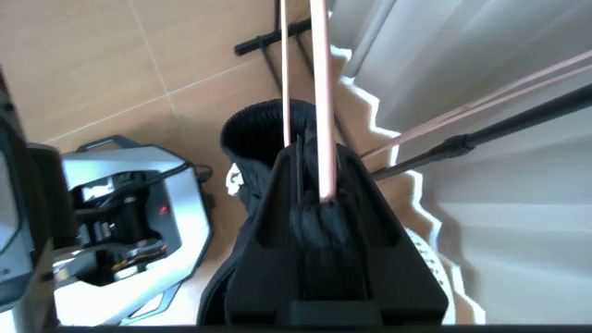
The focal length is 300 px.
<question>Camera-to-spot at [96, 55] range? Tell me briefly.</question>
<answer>123.2 cm or so.</answer>
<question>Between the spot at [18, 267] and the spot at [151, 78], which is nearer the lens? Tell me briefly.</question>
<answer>Looks like the spot at [18, 267].</answer>
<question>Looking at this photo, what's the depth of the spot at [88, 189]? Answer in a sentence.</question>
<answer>It's about 97.0 cm away.</answer>
